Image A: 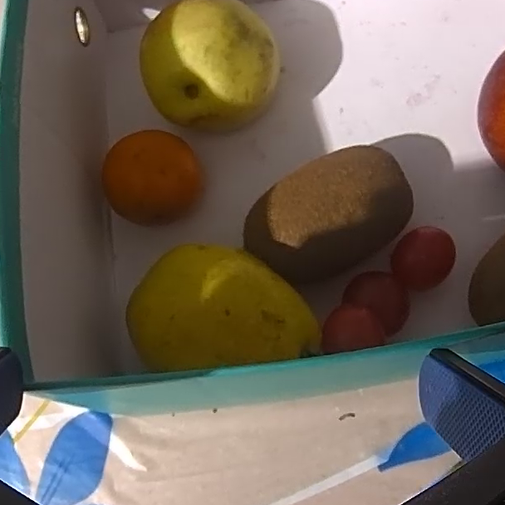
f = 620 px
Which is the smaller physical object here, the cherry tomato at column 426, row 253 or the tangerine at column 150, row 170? the cherry tomato
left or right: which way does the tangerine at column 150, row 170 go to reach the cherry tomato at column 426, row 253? right
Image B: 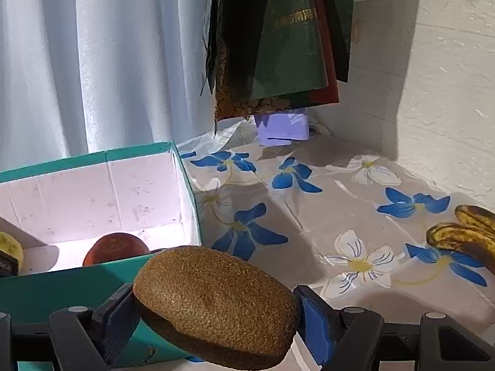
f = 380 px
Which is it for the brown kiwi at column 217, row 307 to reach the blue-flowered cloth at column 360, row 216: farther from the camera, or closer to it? farther
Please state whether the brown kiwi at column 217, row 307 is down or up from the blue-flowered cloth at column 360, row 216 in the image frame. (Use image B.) down
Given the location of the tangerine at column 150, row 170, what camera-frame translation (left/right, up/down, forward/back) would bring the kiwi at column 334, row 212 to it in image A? 0.071 m left; 0.016 m up; 0.019 m forward
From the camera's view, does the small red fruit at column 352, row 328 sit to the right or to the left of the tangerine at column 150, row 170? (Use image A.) right
